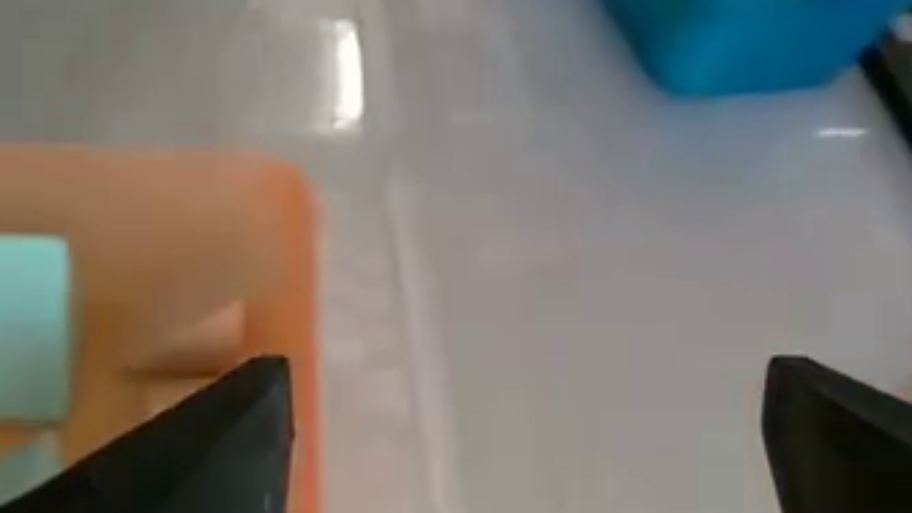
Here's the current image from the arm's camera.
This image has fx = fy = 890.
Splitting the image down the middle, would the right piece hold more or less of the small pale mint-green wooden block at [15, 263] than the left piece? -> less
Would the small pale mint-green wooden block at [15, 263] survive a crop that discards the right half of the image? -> yes
